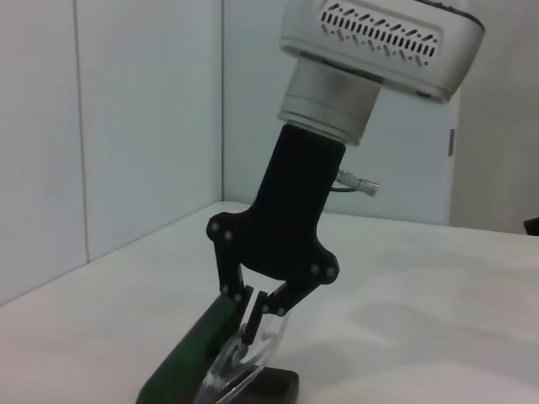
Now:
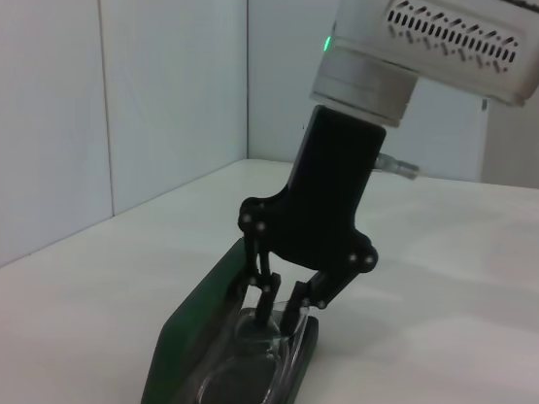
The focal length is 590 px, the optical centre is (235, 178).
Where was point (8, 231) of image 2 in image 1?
out of view
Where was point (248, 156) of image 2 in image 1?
[223, 199]
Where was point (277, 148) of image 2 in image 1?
[251, 190]
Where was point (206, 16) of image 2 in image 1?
[182, 65]
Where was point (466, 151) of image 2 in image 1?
[434, 195]
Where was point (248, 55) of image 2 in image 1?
[222, 101]
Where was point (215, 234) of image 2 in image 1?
[190, 281]
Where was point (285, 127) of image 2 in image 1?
[259, 170]
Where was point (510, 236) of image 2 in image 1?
[478, 281]
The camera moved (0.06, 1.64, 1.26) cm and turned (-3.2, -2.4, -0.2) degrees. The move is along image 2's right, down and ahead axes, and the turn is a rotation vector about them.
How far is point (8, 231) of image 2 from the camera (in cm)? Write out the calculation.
In image 1: out of view, so can't triangulate
Estimated depth ≈ 59.8 cm
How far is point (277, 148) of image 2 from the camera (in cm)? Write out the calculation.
In image 1: (251, 190)
Lens distortion: small
With the camera's turn undone = (251, 190) rotated by (3.2, 2.4, 0.2) degrees = (276, 157)
Disparity in y = 157 - 148 = 9 px, too small to triangulate
Estimated depth ≈ 103.4 cm
